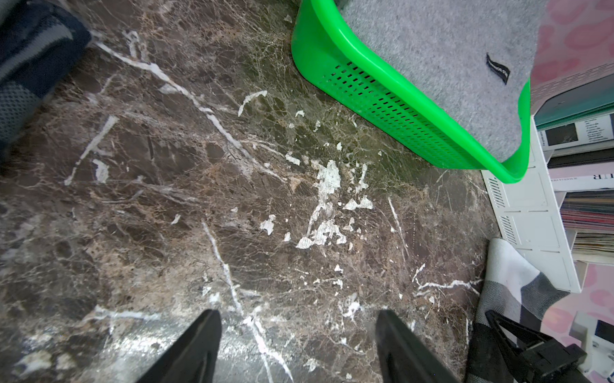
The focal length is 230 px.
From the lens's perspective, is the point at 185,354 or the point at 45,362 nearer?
the point at 185,354

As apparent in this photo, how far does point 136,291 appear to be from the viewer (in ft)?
0.54

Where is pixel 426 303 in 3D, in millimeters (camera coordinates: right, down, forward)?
(174, 153, 341)

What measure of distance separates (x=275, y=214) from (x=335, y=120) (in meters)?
0.13

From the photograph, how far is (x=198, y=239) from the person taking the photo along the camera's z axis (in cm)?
19.0

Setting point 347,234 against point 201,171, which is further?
point 347,234

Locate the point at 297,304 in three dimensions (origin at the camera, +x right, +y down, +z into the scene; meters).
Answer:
(-0.011, 0.107, 0.232)

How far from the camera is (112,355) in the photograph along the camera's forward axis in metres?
0.15

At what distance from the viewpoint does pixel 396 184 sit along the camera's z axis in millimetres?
329

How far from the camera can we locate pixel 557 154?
41.4cm

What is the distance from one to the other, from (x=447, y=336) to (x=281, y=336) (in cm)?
28.7

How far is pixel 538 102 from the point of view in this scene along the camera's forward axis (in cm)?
42.7

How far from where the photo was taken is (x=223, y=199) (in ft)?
0.67

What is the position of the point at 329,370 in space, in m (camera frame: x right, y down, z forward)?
(0.023, 0.179, 0.245)

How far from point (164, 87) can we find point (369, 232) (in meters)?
0.26

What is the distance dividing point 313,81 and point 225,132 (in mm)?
110

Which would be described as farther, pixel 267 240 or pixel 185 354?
pixel 267 240

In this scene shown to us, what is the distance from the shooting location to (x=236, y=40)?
0.734ft

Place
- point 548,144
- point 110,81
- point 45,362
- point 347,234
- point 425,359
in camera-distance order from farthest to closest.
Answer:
point 548,144, point 347,234, point 110,81, point 45,362, point 425,359

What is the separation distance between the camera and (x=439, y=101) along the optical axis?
23.2 centimetres

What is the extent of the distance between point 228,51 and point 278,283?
0.712 feet

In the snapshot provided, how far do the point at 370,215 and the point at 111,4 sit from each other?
312 millimetres

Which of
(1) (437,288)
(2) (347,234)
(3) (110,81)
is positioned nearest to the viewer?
(3) (110,81)
